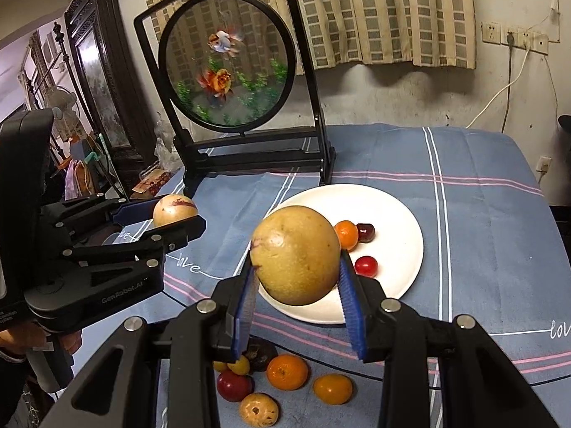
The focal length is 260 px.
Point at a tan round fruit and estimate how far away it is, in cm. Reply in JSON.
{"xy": [295, 247], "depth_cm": 10.1}
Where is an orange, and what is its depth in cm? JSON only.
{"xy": [287, 370], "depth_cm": 23.0}
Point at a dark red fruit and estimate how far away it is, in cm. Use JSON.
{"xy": [366, 265], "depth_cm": 32.2}
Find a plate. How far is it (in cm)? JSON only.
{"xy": [396, 247], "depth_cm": 35.4}
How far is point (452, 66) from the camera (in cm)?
80.6
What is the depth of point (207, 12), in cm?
36.0
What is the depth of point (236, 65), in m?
0.430
